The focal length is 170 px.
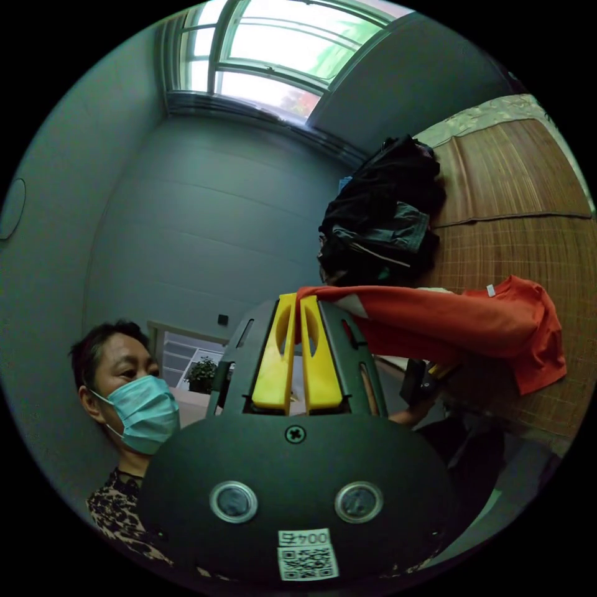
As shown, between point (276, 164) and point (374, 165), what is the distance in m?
1.33

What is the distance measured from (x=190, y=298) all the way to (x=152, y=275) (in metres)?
0.45

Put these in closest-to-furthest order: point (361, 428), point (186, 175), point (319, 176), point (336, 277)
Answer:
point (361, 428) < point (336, 277) < point (186, 175) < point (319, 176)

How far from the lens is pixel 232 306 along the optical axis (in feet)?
5.00

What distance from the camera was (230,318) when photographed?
4.988 ft

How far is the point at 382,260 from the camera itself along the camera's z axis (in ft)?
2.44

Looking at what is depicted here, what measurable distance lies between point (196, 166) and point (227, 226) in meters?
0.80

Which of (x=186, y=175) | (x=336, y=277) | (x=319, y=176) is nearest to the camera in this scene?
(x=336, y=277)

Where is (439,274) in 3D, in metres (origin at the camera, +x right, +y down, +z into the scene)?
(0.580, -0.112, 0.568)

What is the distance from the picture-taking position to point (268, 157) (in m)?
1.51

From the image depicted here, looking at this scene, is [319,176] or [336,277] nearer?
[336,277]

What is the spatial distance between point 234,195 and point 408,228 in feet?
5.13

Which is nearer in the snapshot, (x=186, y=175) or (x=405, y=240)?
(x=405, y=240)

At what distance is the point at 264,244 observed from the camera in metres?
1.60

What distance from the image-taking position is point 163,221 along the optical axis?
4.019 ft

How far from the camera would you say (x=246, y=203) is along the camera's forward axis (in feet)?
4.92

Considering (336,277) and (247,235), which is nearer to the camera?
(336,277)

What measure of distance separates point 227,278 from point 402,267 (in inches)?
54.45

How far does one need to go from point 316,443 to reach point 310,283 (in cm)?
174.7

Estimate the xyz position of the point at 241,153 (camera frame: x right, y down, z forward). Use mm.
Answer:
(-629, -1612, 1405)

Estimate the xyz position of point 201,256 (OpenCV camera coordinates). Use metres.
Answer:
(-0.894, -0.412, 1.395)

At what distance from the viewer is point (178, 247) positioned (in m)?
1.31

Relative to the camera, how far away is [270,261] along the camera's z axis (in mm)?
1626
